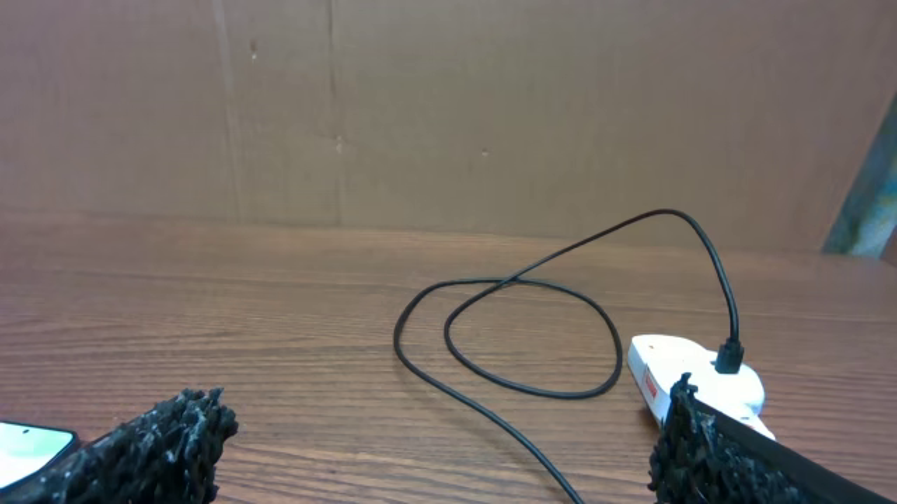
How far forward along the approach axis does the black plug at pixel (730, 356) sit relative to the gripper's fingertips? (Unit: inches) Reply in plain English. Depth-wise, along the approach, the black plug at pixel (730, 356) lies in front of the fingers by 6.6 in.
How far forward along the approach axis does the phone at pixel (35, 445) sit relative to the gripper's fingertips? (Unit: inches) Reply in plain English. Depth-wise, along the approach, the phone at pixel (35, 445) lies in front of the fingers by 5.4 in.
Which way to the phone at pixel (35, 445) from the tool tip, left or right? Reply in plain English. The side of the gripper that the phone at pixel (35, 445) is on is the left.
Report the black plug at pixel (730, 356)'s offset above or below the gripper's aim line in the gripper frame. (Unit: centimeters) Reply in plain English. The up/down move of the end effector in its own frame that lines it up with the black plug at pixel (730, 356) is 11.3 cm down.
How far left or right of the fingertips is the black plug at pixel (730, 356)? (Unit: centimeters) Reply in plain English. The sideways correction needed to align the end effector with the black plug at pixel (730, 356) is 18.5 cm to the right.
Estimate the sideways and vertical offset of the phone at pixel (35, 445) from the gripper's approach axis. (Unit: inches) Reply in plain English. To line the gripper up with the phone at pixel (35, 445) in its own frame, it should move 10.3 in to the left and 6.4 in down.
